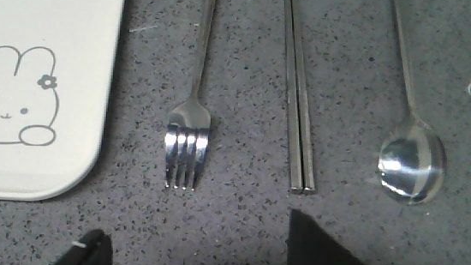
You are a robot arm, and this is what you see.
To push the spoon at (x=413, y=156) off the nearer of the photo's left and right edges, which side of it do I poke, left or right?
left
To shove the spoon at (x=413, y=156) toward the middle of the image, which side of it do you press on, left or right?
right
